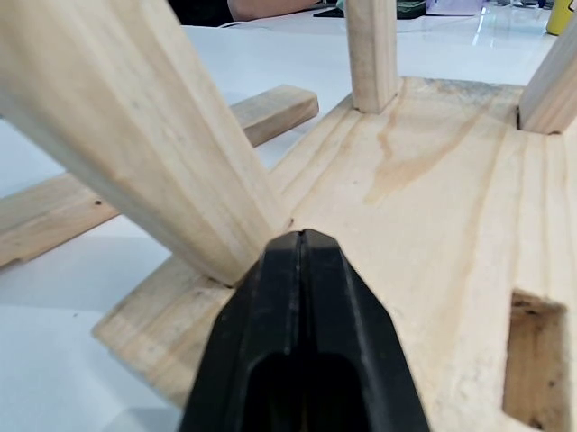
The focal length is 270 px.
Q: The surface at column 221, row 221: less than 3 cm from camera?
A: Nope.
